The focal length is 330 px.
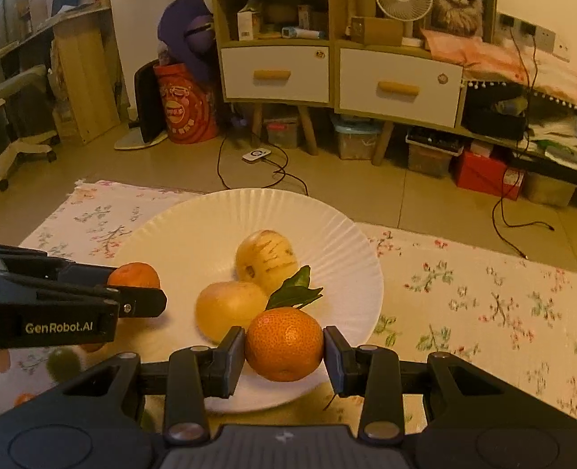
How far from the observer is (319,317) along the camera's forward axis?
22.5 cm

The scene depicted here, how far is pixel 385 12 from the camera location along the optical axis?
0.831 m

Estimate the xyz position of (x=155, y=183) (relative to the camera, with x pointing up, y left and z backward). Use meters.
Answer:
(0.180, 0.454, -1.062)

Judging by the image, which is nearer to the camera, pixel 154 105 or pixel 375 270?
pixel 375 270

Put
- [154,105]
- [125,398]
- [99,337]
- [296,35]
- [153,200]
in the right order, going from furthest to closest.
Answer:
[154,105], [296,35], [153,200], [99,337], [125,398]

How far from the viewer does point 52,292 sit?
0.102 m

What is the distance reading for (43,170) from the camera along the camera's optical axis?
1.300m

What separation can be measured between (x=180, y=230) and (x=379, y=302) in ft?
0.600

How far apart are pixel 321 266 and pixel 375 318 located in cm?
7.3

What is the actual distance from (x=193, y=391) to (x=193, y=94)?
4.212 ft

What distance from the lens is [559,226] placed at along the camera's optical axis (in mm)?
810

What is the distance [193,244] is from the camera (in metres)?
0.286

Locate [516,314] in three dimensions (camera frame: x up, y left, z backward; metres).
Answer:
(-0.065, -0.197, -0.230)

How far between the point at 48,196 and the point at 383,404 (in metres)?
1.449

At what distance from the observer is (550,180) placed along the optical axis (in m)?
0.830

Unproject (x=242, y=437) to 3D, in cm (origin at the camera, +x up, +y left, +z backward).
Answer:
(-3.6, 0.8, -5.0)

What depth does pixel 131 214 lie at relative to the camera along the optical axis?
0.359m

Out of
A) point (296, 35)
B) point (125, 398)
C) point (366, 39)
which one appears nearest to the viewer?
point (125, 398)

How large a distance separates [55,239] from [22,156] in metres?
1.684

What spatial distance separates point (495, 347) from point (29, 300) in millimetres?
283

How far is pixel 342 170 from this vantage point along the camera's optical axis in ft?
3.469

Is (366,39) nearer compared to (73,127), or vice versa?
(366,39)

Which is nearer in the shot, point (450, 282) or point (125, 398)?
point (125, 398)
